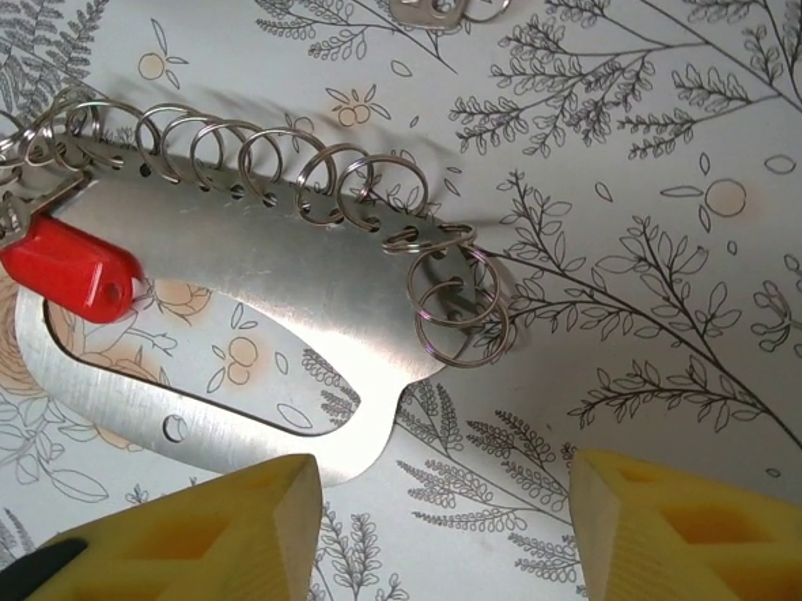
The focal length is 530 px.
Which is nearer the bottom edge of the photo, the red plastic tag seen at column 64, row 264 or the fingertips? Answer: The fingertips.
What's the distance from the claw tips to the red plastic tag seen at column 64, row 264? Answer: 0.131 metres.
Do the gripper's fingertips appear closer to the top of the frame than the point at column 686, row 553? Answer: Yes.
